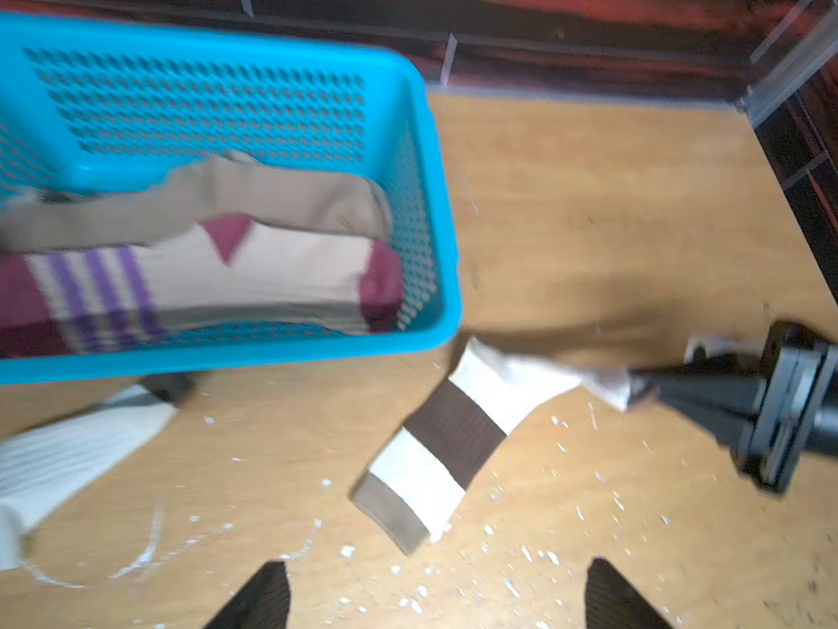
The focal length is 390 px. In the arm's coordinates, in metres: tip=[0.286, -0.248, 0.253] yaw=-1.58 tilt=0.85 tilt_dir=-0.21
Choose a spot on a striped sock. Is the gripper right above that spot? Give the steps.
Striped sock: at (216, 274)
Going straight down, the gripper lands at: (353, 531)
Error right in the image ≈ -0.126 m
Error up in the image ≈ 0.187 m
Image right, in the arm's axes = (cos(yaw), sin(yaw)) = (cos(-1.58), sin(-1.58)) = (-0.009, -1.000)
Image up, in the arm's axes = (-sin(yaw), cos(yaw)) = (1.000, -0.009)
Move = error right × image right + error up × image up = -0.126 × (-0.009, -1.000) + 0.187 × (1.000, -0.009) = (0.188, 0.124) m
Goal = tip + move = (0.286, -0.248) + (0.188, 0.124) = (0.474, -0.124) m
Length of the move = √(0.188² + 0.124²) = 0.225 m
Lined up (within 0.02 m)? 0.225 ≥ 0.02, so no
